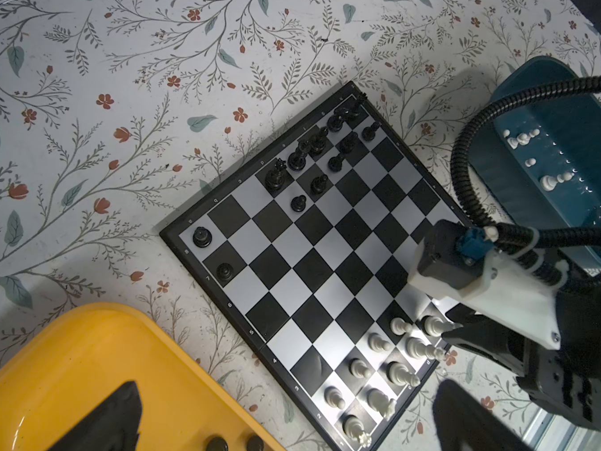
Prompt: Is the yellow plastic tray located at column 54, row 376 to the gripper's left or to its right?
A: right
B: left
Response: B

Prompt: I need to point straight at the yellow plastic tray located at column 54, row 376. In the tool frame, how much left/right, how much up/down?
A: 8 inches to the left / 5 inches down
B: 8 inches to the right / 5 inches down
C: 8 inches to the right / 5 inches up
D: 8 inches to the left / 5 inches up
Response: A

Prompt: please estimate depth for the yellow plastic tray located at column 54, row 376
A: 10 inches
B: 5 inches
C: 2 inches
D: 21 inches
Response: A

